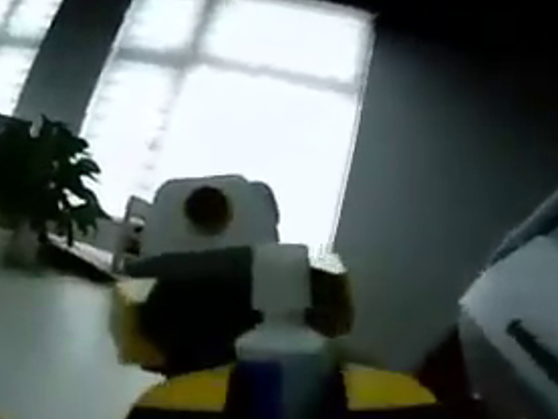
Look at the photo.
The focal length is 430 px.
What's the as-the-crow-flies distance from the spot at pixel x=363, y=335 to the spot at pixel x=198, y=69? (in meters)
2.13
Find the depth of the spot at pixel x=246, y=11. (in meters)
2.96
How far into the scene is the spot at pixel x=395, y=220, counting from the camera? (in meters)
2.61
Range to the spot at pixel x=422, y=238? (in meters)
2.57
I'm trying to tell which is farther from the camera, the spot at pixel x=198, y=69 or the spot at pixel x=3, y=415.
spot at pixel x=198, y=69
I'd like to know the distance between the spot at pixel x=395, y=220 and the spot at pixel x=246, y=11. (in meters)
1.89
Need depth of the spot at pixel x=363, y=335 from the camera. (in meters)
2.51
How much distance lies between the spot at pixel x=397, y=148 and the spot at pixel x=3, y=415, point to point? (in meters)
2.69
